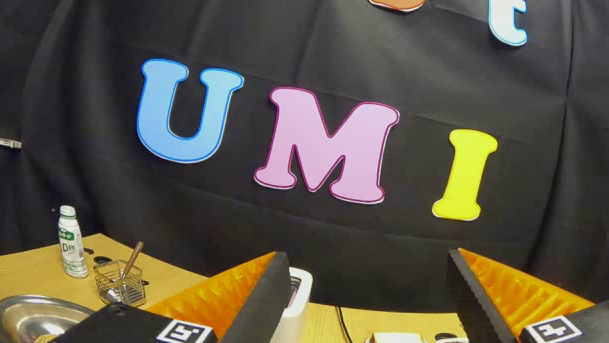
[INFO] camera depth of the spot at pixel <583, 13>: 83.8 centimetres
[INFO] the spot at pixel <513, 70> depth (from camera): 89.2 centimetres
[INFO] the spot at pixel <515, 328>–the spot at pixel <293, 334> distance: 53.1 centimetres
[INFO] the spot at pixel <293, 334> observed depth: 51.7 centimetres
